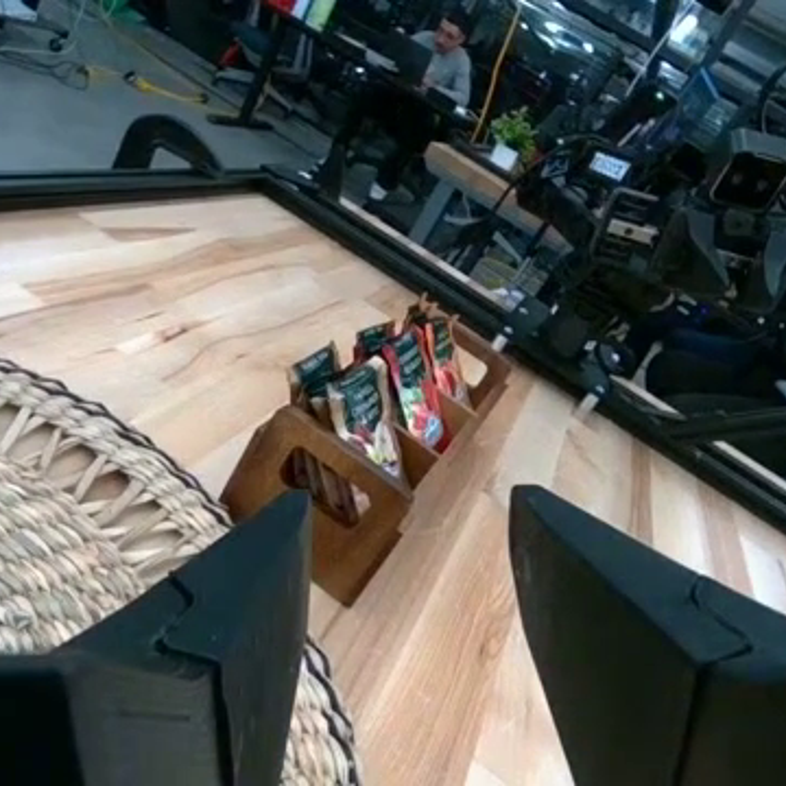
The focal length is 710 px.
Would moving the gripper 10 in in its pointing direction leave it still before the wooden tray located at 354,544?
no
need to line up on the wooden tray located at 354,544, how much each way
0.4 in to the left and 4.3 in down.
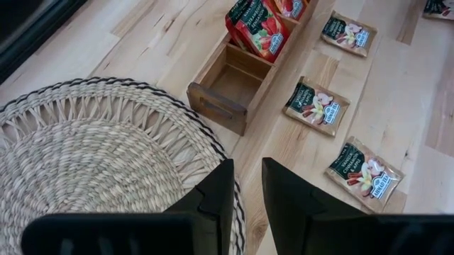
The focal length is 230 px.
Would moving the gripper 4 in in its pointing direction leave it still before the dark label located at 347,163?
yes
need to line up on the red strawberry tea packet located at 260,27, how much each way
1.1 in to the right and 3.1 in up.
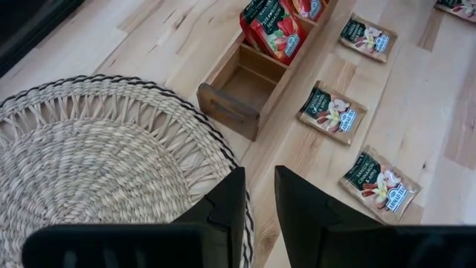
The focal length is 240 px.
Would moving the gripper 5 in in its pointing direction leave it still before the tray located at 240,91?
yes
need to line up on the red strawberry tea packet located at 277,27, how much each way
1.3 in to the right and 3.1 in up.
